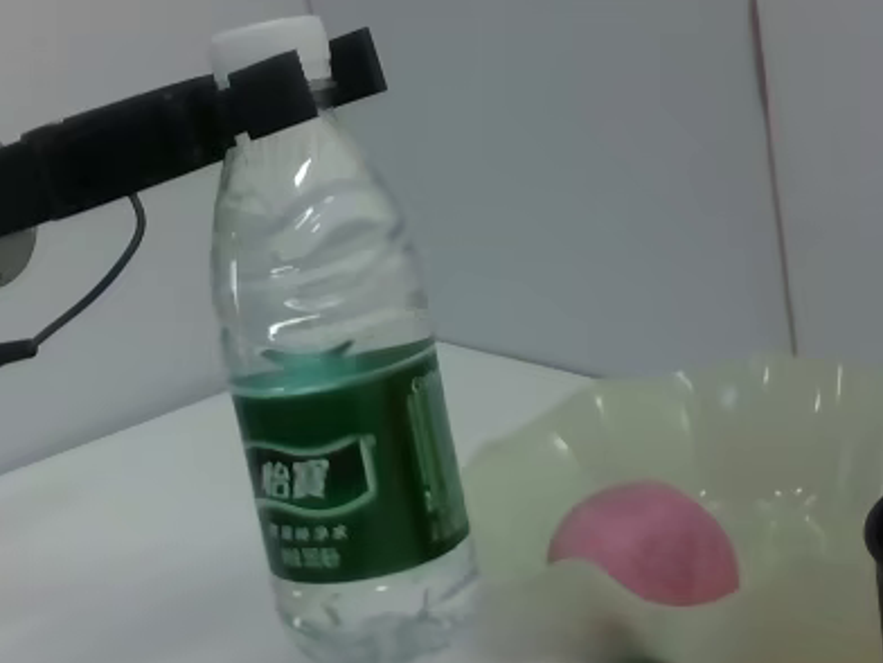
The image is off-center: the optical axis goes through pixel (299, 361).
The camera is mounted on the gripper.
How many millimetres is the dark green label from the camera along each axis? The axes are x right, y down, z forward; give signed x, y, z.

[12, 18, 359]

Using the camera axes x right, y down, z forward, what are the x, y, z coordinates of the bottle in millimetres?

[7, -8, 357]

